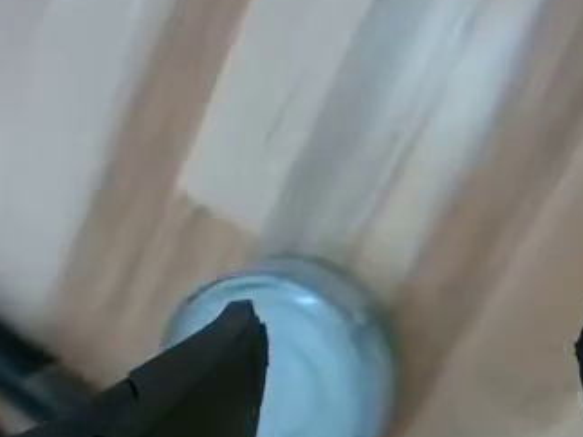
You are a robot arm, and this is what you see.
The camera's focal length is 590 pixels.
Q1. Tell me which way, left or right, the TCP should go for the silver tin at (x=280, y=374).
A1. My answer: left.

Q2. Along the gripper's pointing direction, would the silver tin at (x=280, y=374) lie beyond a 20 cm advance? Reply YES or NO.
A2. NO

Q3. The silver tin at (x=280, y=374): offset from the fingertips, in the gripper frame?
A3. Go 4.1 cm to the left, 6.5 cm down and 8.3 cm forward.

